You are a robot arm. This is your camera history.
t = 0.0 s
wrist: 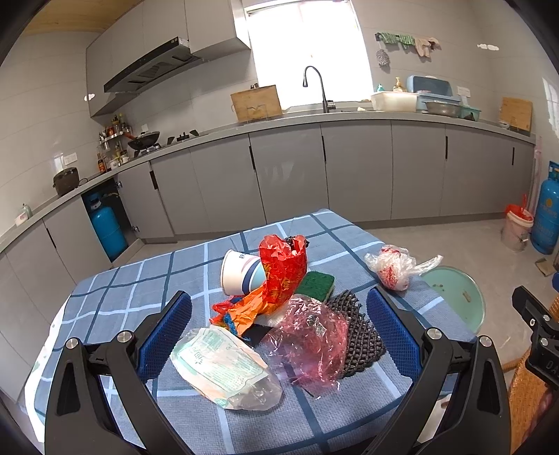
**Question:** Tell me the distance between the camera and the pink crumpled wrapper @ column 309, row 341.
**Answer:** Roughly 0.220 m

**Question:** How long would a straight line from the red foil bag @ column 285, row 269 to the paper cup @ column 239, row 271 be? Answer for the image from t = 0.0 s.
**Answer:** Roughly 0.104 m

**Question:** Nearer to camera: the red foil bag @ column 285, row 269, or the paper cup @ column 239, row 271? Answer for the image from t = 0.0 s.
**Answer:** The red foil bag

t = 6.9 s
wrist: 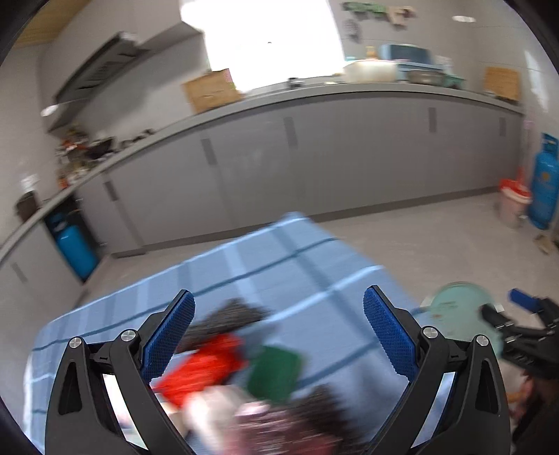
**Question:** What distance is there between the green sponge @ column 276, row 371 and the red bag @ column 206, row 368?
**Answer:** Roughly 0.076 m

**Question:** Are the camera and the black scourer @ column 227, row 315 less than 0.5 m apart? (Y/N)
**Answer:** Y

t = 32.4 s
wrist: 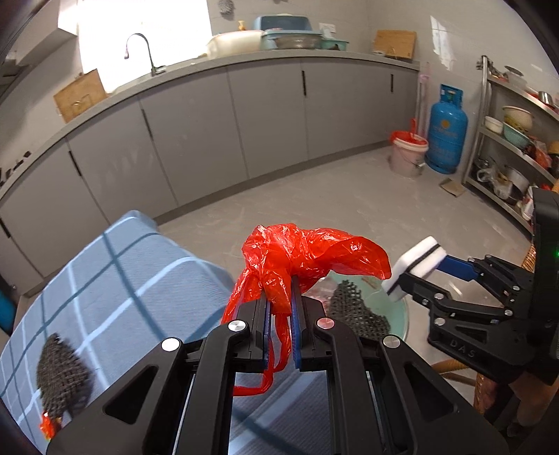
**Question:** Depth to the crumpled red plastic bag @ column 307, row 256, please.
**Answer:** Roughly 0.123 m

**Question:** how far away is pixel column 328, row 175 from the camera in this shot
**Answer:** Roughly 1.312 m

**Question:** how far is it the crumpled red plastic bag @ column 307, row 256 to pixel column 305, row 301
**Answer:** Roughly 0.033 m

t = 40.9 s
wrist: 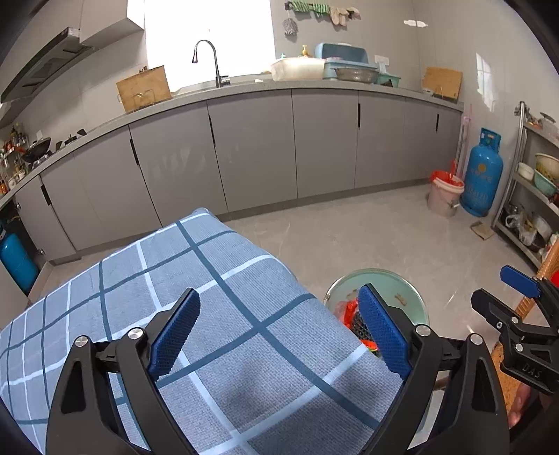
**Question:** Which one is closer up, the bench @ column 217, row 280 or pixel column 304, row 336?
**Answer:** Pixel column 304, row 336

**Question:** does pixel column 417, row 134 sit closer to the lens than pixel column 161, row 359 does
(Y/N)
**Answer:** N

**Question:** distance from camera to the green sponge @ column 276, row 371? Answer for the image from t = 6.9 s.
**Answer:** Roughly 0.195 m

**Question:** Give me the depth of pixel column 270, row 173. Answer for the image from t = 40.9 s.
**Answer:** Roughly 1.184 m

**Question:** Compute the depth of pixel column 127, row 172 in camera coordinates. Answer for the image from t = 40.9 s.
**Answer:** Roughly 0.938 m

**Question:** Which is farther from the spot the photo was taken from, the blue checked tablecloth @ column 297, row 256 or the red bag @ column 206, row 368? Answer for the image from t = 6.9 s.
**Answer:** The blue checked tablecloth

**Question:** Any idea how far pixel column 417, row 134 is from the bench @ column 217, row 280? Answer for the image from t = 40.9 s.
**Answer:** Roughly 1.650 m

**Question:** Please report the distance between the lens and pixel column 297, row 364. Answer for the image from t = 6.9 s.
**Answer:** Roughly 0.200 m

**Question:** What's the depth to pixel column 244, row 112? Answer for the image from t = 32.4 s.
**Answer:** Roughly 0.961 m

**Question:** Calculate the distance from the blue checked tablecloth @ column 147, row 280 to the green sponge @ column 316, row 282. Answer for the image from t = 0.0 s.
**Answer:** Roughly 0.421 m

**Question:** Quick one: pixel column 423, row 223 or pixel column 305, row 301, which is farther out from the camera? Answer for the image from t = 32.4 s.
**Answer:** Pixel column 423, row 223

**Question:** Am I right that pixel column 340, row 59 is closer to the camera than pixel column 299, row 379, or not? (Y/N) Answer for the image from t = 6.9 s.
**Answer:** N

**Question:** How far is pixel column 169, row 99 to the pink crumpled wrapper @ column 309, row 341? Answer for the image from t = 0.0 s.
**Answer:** Roughly 2.242 m

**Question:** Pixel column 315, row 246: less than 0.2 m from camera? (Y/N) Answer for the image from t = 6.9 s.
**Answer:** N

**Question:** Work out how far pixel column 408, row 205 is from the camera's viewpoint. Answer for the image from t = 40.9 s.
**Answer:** Roughly 1.325 m

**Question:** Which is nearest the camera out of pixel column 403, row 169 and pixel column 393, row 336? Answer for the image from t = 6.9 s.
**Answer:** Pixel column 393, row 336

